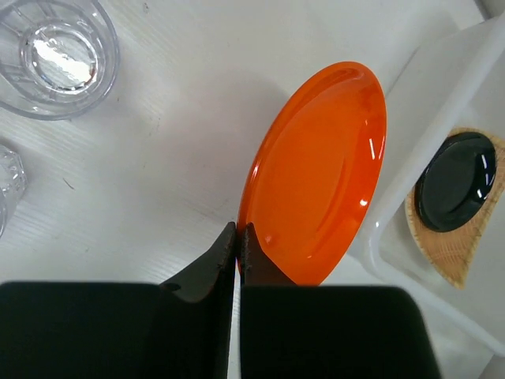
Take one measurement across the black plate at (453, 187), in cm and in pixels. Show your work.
Actual size ≈ 15.1 cm
Opposite edges: (427, 227), (486, 137)
Size in the image = √((486 − 427)² + (227 − 137)²) = 108 px
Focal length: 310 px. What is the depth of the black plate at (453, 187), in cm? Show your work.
Distance from the camera = focal length × actual size ÷ size in the image = 310 × 15.1 ÷ 108 = 43.3 cm
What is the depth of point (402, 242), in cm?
47.1
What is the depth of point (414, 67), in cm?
36.2
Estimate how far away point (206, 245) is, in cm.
34.5
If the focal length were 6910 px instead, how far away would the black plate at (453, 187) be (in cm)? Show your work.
Distance from the camera = focal length × actual size ÷ size in the image = 6910 × 15.1 ÷ 108 = 966.1 cm
